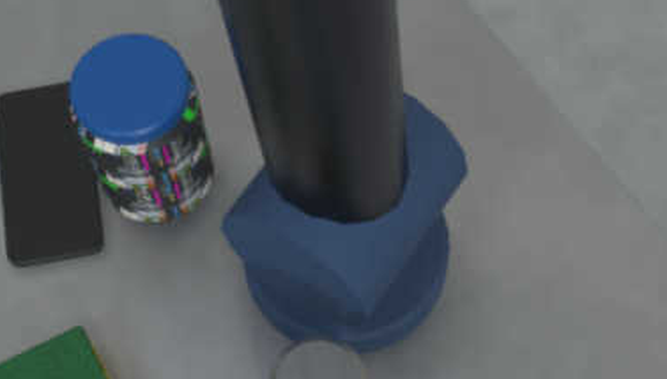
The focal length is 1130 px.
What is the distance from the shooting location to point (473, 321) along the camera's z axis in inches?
29.73

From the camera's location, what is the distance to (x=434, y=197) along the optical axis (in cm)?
66.8

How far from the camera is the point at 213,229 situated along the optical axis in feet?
2.581

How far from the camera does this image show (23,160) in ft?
2.635

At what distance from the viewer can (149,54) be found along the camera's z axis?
2.301 ft

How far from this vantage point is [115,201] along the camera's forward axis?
2.522ft

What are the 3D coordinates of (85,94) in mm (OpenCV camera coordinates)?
(-152, -58, 689)

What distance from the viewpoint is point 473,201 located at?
795 mm

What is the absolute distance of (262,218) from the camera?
633mm

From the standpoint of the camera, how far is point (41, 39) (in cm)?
85.8
